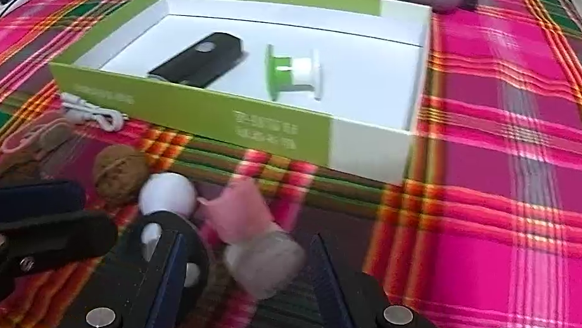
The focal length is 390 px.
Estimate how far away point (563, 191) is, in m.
0.159
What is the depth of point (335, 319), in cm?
8.6
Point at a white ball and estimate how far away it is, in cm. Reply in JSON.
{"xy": [168, 191], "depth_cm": 16.8}
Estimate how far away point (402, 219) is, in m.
0.167
